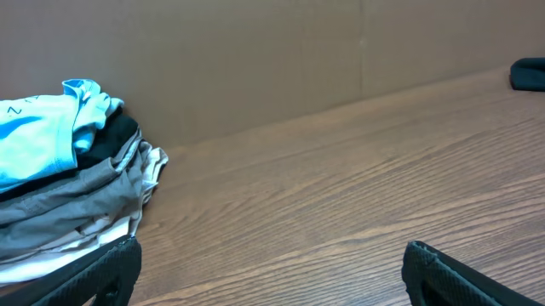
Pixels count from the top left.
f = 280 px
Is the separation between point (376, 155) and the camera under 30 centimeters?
nope
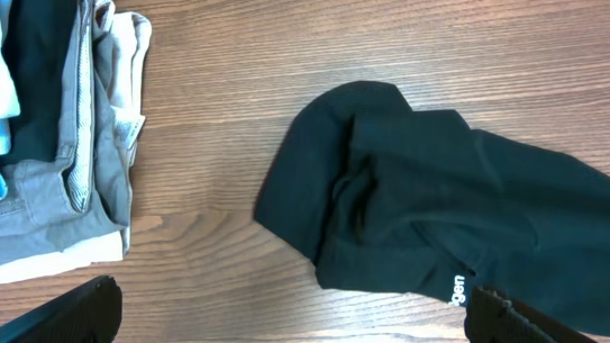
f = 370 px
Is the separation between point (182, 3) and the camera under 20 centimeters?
nope
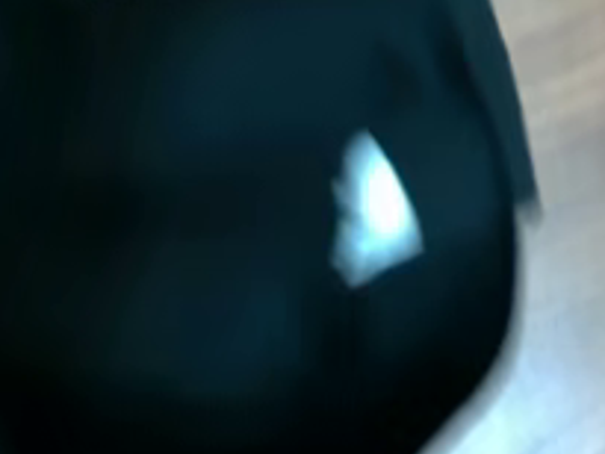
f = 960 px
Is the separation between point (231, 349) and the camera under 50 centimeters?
yep
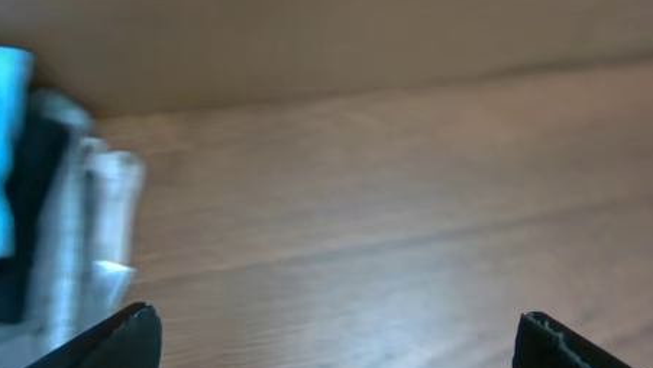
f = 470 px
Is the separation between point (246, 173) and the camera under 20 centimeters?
nope
